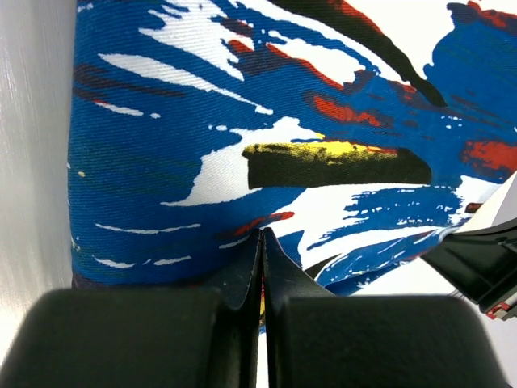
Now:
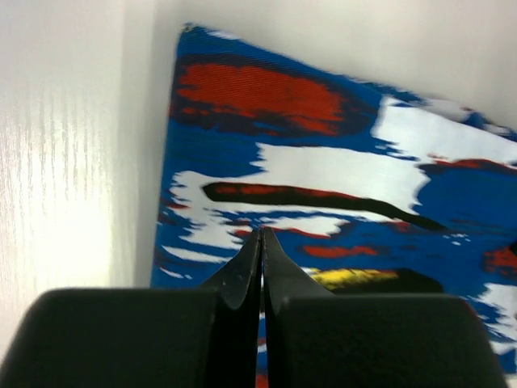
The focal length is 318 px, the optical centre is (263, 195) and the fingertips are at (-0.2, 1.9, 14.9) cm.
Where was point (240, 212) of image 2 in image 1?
[242, 6]
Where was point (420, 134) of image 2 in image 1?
out of view
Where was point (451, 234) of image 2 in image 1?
[448, 115]
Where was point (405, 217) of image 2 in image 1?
[414, 79]
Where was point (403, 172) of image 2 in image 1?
[433, 11]
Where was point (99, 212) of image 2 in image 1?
out of view
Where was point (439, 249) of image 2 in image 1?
[434, 131]
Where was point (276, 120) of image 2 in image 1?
out of view
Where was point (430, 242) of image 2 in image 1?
[429, 121]
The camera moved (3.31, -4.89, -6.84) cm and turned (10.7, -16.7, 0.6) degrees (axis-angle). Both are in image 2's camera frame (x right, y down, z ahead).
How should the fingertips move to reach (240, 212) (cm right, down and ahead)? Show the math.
Same point in image 1: (242, 6)
Lens distortion: small
Without the rotation = (242, 6) rotated by (-10.7, 16.7, -0.6) degrees = (332, 76)
Shift in y = 76 − 212 = -136 px
Pixels from centre = 76 − 195 = -119 px
Depth = (focal length × move down − pixels from centre × move ahead) / shift = (318 × (-4.89) − (-119) × (-6.84)) / (-136) = (-1555.02 − 813.96) / (-136) = -2368.98 / (-136) = 17.4 cm
Right of the camera = (x − centre x) × depth / focal length = (240 − 263) × 17.4 / 318 = -1.3 cm
Down from the camera = (y − centre y) × depth / focal length = (212 − 195) × 17.4 / 318 = 0.9 cm
From the fingertips = (right, down, depth) − fingertips = (-1.3, 0.9, 17.4) − (-0.2, 1.9, 14.9) = (-1.1, -1.0, 2.5) cm
Between the fingers? no
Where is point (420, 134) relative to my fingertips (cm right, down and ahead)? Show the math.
Same point in image 1: out of view, so can't triangulate
Depth ≈ 19.5 cm
Right of the camera ≈ 9.8 cm
Down from the camera ≈ -3.8 cm
From the fingertips = (right, down, depth) − fingertips = (9.8, -3.8, 19.5) − (-0.2, 1.9, 14.9) = (10.0, -5.7, 4.6) cm
Between the fingers? no
